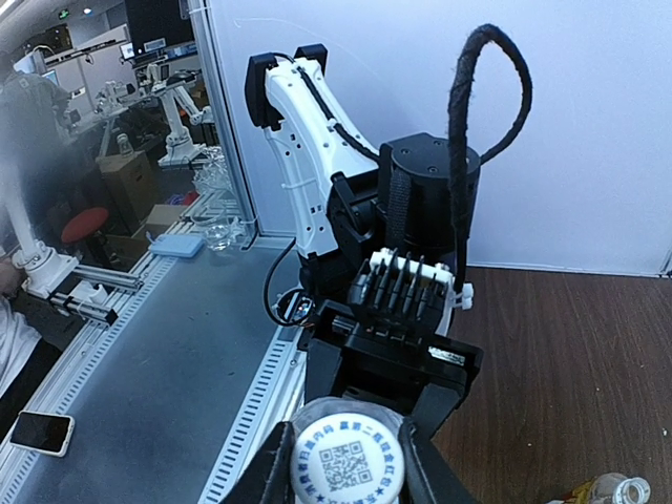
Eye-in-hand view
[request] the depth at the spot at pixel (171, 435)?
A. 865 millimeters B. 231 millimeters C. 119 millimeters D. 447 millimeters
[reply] D.
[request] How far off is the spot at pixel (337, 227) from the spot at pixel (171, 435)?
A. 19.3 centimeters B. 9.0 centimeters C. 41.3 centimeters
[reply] C.
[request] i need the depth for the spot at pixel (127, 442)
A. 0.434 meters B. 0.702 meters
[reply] A.
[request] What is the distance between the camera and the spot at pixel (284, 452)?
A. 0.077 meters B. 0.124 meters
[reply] A.
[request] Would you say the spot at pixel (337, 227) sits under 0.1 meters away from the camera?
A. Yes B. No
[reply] B.
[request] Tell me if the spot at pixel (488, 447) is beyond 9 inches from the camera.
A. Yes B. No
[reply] A.
